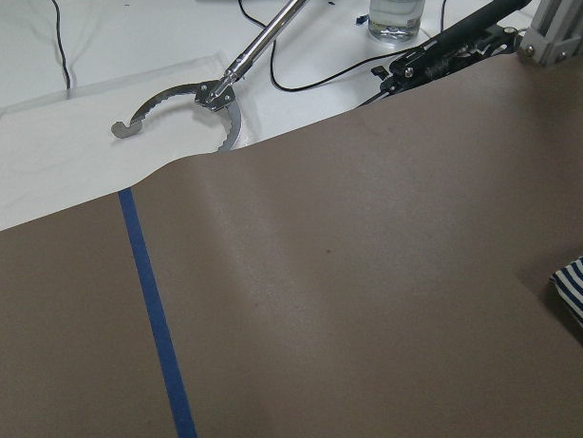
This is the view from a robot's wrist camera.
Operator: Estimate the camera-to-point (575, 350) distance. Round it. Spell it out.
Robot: twenty-six centimetres
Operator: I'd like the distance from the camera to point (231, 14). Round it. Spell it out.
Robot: sixty-five centimetres
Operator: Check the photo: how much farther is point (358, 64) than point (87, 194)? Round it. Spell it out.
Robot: ten centimetres
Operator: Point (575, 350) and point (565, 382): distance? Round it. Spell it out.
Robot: two centimetres
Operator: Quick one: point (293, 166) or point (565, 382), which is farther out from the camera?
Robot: point (293, 166)
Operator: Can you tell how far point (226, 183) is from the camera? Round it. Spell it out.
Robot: thirty-four centimetres
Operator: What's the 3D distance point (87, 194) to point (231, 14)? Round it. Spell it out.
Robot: thirty-five centimetres
